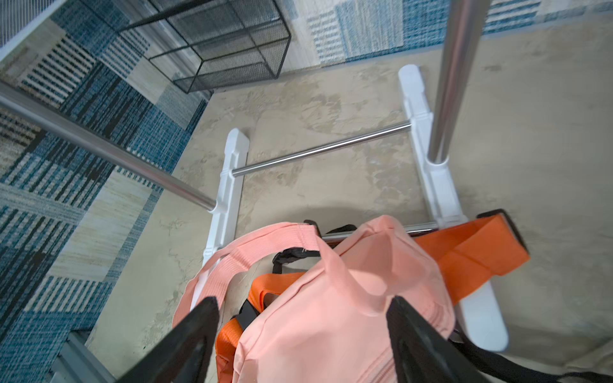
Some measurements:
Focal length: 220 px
Q: Do you need to move left to be aligned with the pink bag @ column 331, row 325?
A: No.
Q: From the tips of the fingers, how far forward along the approach axis is the pink bag @ column 331, row 325 in centimeters? Leave out the unit.
A: 9.0
Q: gripper cam: up or down to line up with the pink bag @ column 331, row 325?
A: down
